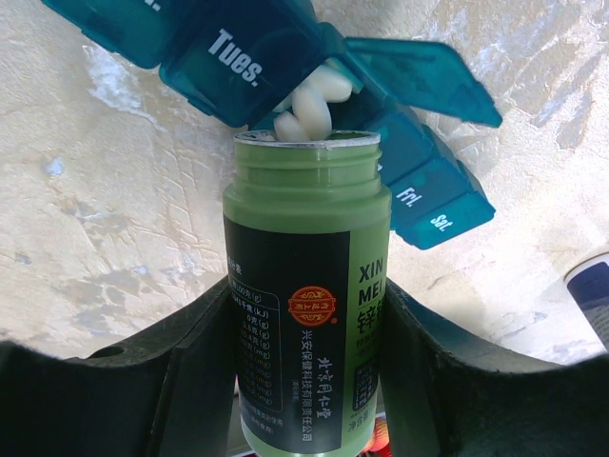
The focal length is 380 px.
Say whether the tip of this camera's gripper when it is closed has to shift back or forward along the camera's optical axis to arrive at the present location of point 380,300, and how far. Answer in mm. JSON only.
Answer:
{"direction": "back", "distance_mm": 39}

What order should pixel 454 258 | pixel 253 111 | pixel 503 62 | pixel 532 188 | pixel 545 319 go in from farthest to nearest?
pixel 545 319 > pixel 454 258 > pixel 532 188 > pixel 503 62 > pixel 253 111

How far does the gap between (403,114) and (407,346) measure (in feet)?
0.24

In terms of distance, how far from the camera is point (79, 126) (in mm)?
132

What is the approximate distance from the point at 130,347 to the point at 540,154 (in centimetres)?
18.8

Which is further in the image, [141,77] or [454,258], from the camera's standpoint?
[454,258]

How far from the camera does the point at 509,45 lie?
0.430 feet

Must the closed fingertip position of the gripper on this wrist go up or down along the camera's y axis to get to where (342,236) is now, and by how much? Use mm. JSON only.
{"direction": "up", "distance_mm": 17}

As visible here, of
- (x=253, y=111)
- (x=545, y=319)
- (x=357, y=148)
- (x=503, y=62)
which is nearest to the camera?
(x=357, y=148)

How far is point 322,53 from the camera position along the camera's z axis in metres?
0.10

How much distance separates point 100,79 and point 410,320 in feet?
0.40

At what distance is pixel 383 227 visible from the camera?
0.10 metres

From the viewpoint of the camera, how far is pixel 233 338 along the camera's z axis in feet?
0.37

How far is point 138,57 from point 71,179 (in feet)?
0.26

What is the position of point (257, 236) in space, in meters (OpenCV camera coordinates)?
(-0.014, 0.001, 0.095)

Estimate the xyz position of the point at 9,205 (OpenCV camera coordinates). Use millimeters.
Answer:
(-127, -12, 155)

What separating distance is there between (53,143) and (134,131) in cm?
3.0

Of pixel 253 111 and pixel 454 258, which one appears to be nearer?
pixel 253 111

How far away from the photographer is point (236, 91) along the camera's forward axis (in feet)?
0.35

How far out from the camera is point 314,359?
104 mm

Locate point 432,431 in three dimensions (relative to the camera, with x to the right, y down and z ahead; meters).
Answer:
(0.022, 0.037, 0.069)

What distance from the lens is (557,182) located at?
19.6 centimetres

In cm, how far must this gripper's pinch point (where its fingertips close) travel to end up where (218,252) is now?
7.2

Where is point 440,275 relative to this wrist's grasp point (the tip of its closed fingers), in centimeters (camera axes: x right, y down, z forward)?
(9.0, 1.1, 10.9)

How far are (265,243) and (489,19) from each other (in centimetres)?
10.6

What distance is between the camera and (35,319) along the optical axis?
0.749 ft
